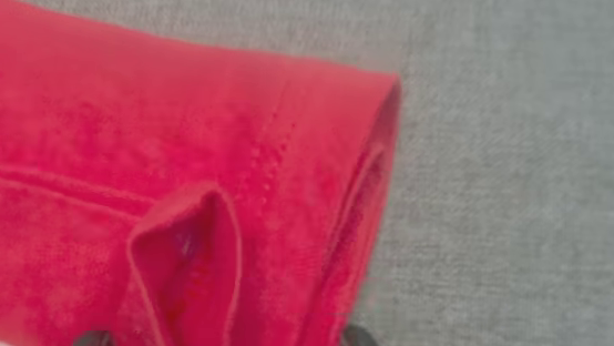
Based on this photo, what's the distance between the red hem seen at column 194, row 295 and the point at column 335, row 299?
~2.4 cm
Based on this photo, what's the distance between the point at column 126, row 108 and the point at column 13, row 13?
~3.7 cm
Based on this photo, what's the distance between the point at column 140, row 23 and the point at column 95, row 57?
~2.1 cm
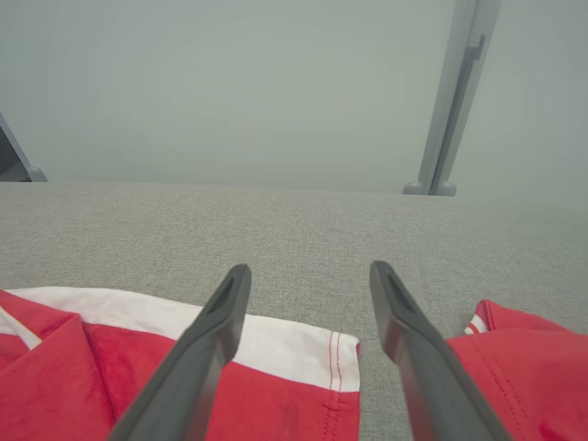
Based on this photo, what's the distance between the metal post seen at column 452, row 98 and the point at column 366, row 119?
~15.8 cm
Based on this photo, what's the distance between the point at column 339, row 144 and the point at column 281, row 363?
~53.1 cm
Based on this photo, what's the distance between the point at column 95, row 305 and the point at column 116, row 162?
~66.1 cm
